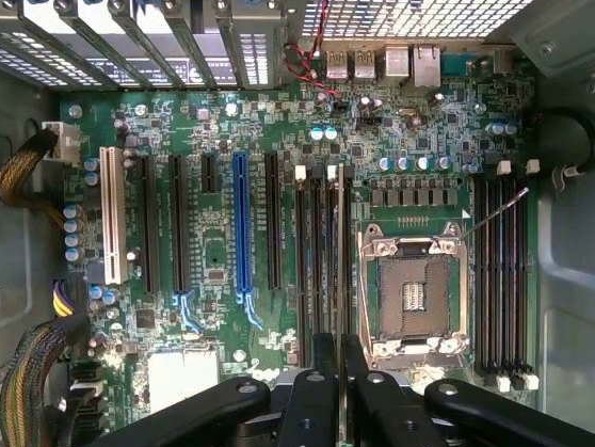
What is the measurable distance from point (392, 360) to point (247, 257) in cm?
12.1

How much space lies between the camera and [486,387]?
0.29 meters

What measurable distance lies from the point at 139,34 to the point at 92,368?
0.684ft

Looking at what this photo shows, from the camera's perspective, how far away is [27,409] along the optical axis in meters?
0.20

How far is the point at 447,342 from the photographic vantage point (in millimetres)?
289

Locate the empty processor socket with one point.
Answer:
(413, 297)

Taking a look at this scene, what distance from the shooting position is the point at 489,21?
0.22m

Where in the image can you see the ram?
(340,236)

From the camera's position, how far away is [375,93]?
0.28 m

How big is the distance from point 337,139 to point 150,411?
8.73 inches

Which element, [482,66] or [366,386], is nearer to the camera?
[366,386]

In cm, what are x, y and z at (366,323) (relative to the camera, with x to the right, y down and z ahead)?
(4.6, 6.8, 28.3)

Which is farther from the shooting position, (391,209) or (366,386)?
(391,209)

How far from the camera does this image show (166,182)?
277mm

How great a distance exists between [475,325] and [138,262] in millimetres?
235

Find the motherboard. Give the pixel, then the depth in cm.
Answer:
(390,139), 28.4 cm

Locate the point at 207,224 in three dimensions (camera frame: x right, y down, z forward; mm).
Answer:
(-60, 1, 280)

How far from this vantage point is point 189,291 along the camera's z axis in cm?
27.7

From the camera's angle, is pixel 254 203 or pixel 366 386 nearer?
pixel 366 386

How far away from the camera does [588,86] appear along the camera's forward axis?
0.777 ft
